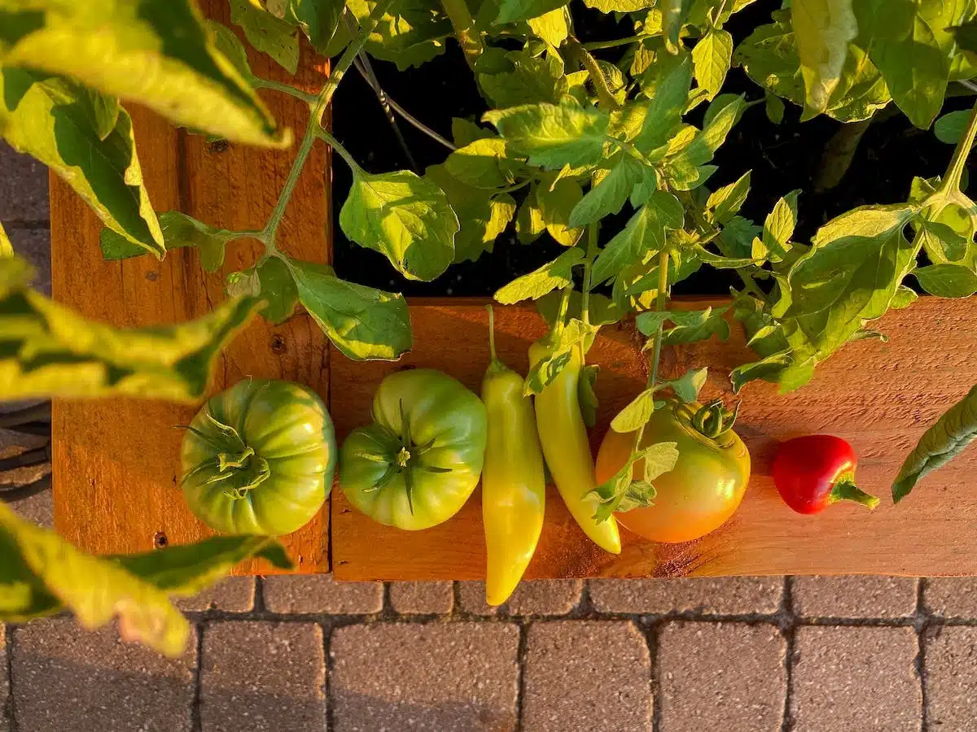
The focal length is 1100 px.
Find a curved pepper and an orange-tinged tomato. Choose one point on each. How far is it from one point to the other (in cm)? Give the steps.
Curved pepper: pixel (508, 478), depth: about 59.5 cm
Orange-tinged tomato: pixel (687, 481), depth: about 55.5 cm
Difference in the image plane: about 8.9 cm
Depth difference = 59.5 - 55.5 = 4.0 cm
Straight-line distance = sqrt(difference in the image plane^2 + depth difference^2) = sqrt(8.9^2 + 4.0^2) = 9.8 cm
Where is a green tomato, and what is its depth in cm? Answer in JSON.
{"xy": [415, 450], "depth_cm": 57.9}
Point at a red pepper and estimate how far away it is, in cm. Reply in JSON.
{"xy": [817, 473], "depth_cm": 57.5}
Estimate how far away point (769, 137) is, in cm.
73.6
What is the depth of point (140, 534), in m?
0.611
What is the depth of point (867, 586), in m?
0.882
